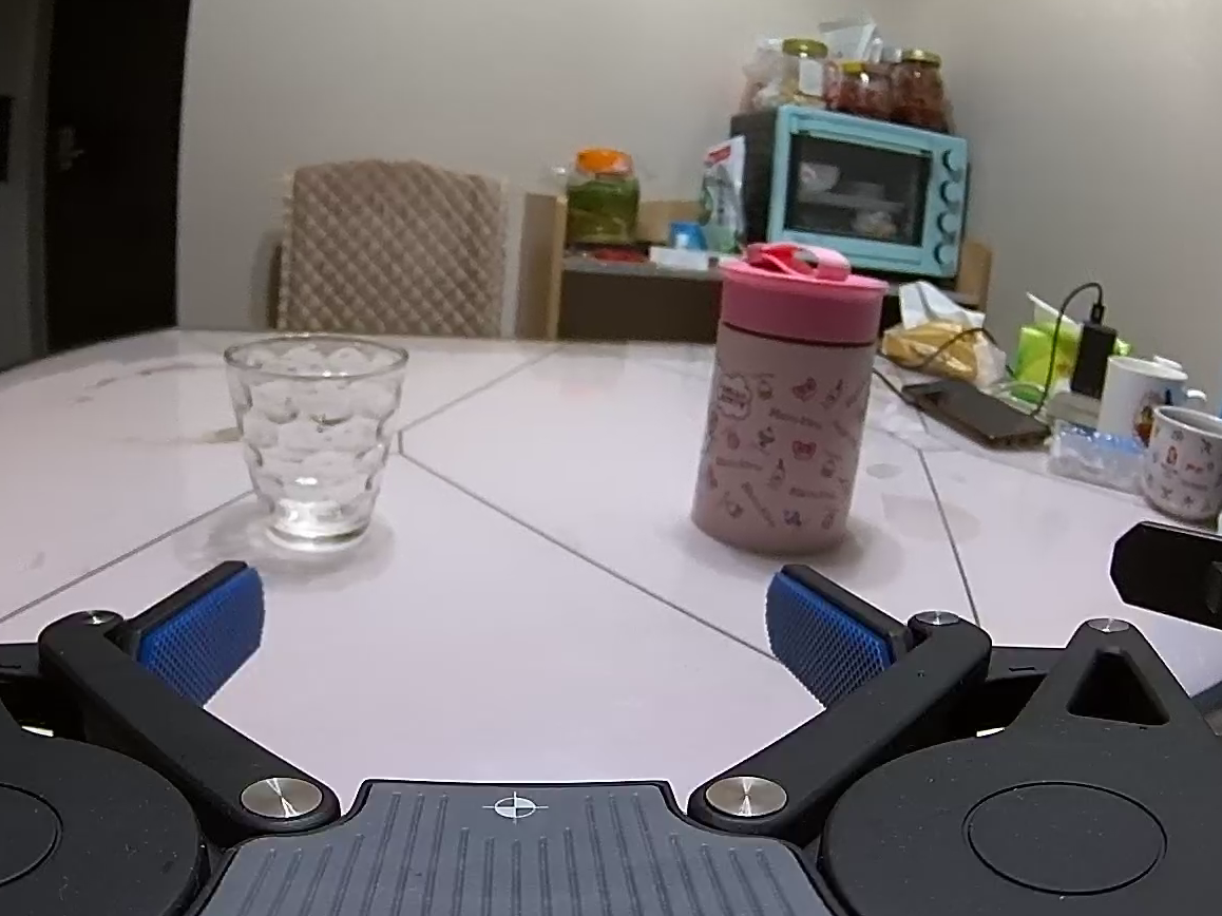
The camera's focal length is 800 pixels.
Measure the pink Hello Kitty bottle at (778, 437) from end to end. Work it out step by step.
Physical size: about 15.5 cm
Edge pixels: (760, 552), (810, 247)
Size in the image = sqrt((810 - 760)^2 + (552 - 247)^2) = 309 px
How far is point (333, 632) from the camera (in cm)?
29.4
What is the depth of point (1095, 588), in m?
0.330
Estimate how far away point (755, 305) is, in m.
0.362
